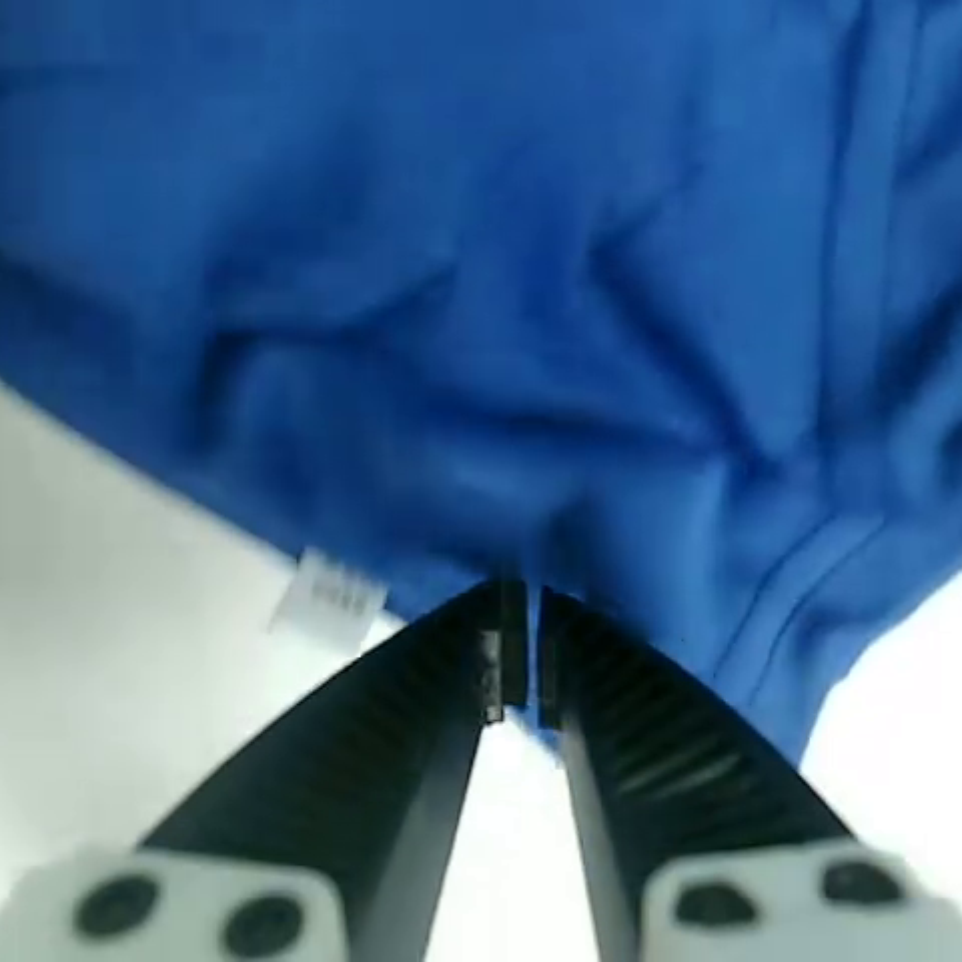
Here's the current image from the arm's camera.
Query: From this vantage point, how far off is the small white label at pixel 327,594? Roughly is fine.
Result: about 15 centimeters
